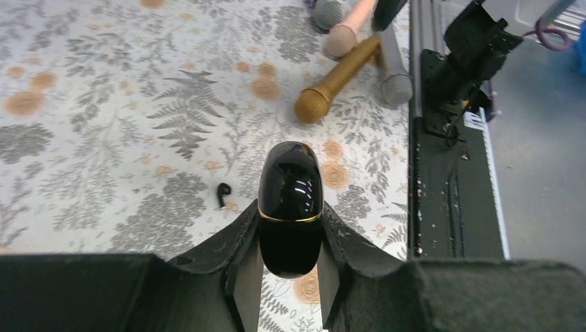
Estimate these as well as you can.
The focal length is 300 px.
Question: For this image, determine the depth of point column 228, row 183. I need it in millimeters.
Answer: It's about 376 mm away.

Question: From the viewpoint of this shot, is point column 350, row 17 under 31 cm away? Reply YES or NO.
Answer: NO

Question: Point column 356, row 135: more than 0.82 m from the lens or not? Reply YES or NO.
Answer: NO

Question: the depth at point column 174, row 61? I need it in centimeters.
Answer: Point column 174, row 61 sits about 45.5 cm away.

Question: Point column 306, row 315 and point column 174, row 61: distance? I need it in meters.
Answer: Roughly 0.403 m.

